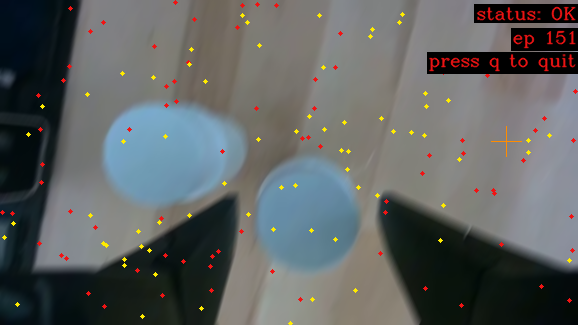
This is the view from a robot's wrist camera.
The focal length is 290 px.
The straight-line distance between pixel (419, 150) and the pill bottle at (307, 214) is 3.9 in.
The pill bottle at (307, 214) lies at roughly 3.9 in from the camera.
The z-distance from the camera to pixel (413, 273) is 3.3 in.
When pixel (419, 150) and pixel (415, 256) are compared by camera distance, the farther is pixel (419, 150).
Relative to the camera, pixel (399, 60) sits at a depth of 6.4 in.
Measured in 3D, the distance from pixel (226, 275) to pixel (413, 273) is 2.2 in.
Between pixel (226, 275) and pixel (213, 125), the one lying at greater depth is pixel (213, 125).
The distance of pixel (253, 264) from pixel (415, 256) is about 4.5 in.
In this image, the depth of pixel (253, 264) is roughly 6.9 in.
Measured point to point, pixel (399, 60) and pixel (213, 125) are 4.4 in apart.
